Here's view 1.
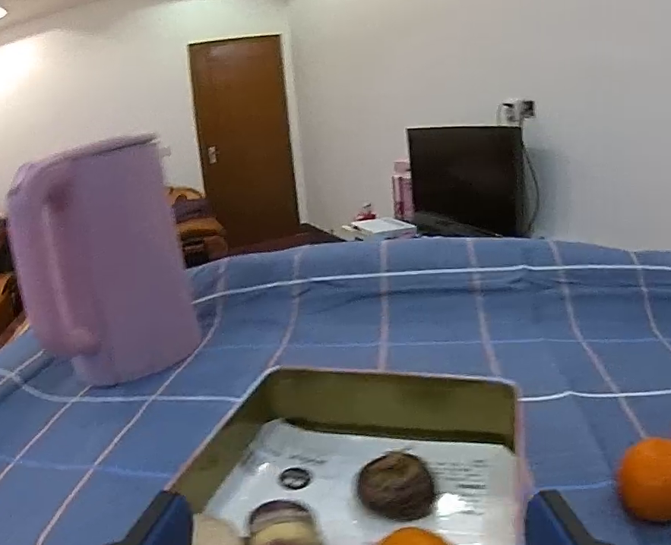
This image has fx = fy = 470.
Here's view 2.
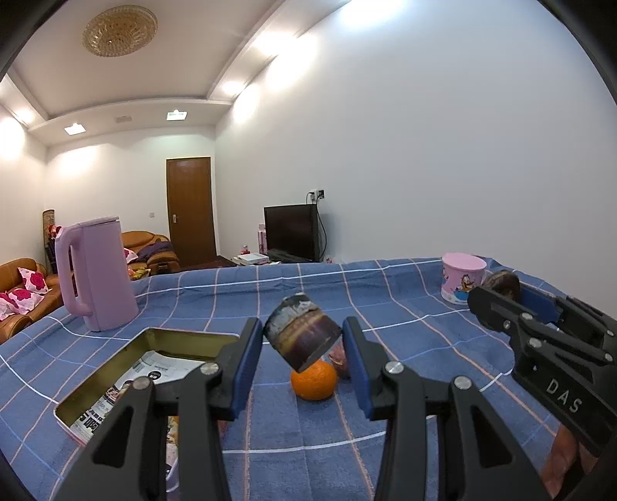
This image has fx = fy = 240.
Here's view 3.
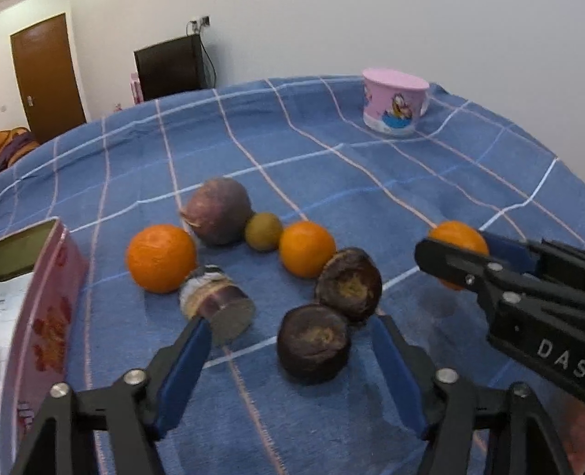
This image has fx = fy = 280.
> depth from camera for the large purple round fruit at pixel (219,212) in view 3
Its depth is about 0.18 meters.
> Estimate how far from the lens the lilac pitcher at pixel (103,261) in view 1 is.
The lilac pitcher at pixel (103,261) in view 1 sits about 0.36 meters away.
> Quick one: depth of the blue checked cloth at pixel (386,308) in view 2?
Looks like 0.41 meters.
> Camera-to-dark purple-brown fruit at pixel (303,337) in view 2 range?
About 0.11 meters.
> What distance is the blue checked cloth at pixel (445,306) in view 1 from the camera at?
Maybe 0.43 meters.
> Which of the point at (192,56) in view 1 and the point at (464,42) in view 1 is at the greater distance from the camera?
I'd go with the point at (192,56) in view 1.
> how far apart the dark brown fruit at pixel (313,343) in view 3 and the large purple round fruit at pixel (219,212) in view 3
Looks like 0.10 meters.
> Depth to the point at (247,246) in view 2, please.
Estimated at 3.20 meters.
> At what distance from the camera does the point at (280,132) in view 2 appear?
The depth is 2.10 meters.
